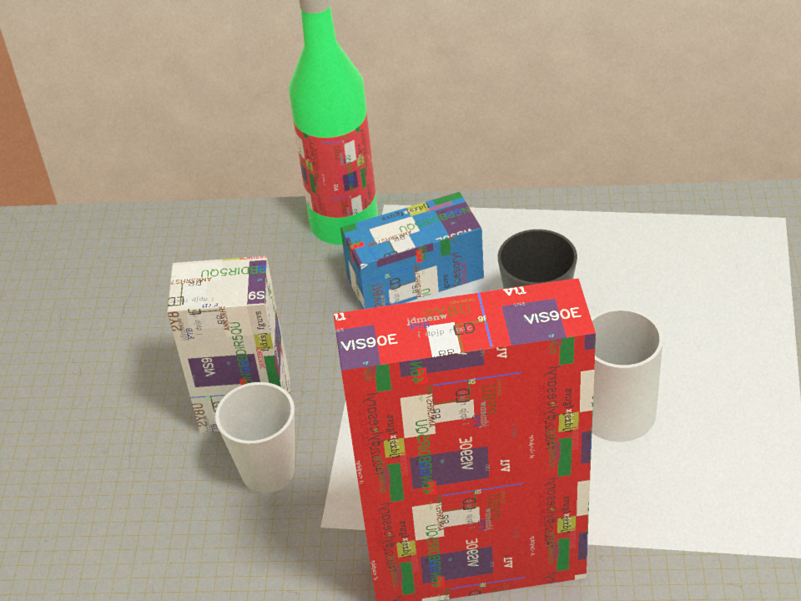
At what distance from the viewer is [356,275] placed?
1.48 meters

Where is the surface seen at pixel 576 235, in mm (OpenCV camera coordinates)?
(189, -69, 1552)

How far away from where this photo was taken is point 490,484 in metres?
1.14

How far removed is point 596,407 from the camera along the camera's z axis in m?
1.33

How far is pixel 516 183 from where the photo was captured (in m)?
1.97

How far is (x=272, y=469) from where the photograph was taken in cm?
131.4

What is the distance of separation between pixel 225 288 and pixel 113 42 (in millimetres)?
646

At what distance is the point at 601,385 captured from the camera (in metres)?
1.31

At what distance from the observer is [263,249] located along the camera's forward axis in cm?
157.3

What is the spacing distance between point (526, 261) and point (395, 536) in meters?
0.38

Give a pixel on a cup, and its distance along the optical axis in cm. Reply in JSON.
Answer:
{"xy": [258, 421], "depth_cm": 134.9}

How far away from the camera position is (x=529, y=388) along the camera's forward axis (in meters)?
1.06

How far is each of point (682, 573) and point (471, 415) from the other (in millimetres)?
300

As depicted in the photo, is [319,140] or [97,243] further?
[97,243]

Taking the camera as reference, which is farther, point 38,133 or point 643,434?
point 38,133

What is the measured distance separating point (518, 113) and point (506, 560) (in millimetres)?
810

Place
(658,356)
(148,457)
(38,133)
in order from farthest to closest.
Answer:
(38,133) > (148,457) > (658,356)

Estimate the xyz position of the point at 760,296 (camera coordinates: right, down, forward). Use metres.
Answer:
(0.366, -0.004, 1.472)
